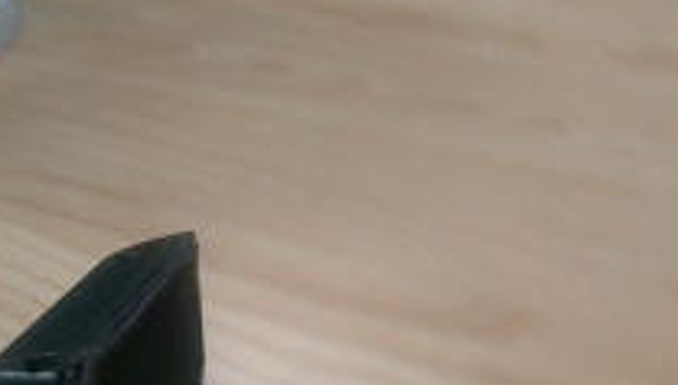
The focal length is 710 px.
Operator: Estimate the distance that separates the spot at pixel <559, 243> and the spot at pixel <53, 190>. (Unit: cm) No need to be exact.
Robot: About 17 cm.
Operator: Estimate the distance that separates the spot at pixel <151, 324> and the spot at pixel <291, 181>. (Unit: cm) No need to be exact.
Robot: About 17 cm.
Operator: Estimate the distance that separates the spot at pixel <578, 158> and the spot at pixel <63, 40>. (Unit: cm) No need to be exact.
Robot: About 24 cm.
